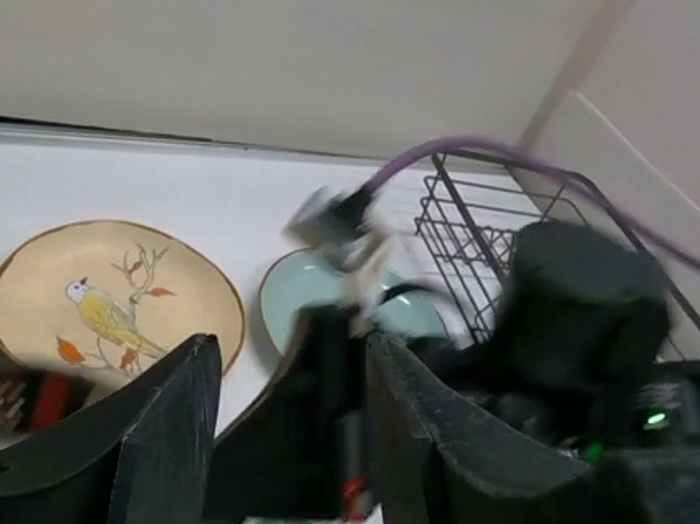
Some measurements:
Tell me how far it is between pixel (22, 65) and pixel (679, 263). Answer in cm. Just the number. 80.8
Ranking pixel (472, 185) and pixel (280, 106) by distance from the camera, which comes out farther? pixel (472, 185)
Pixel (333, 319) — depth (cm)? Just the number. 29.6
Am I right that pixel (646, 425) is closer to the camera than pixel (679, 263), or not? Yes
